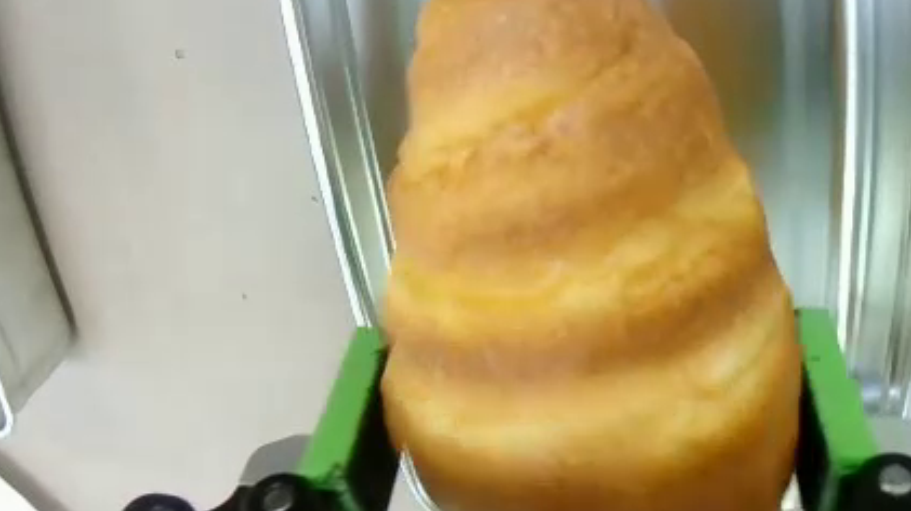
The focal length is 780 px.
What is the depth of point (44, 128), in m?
0.242
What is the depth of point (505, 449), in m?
0.101
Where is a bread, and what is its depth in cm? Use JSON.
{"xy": [591, 388], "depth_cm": 9.8}
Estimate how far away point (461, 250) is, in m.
0.101
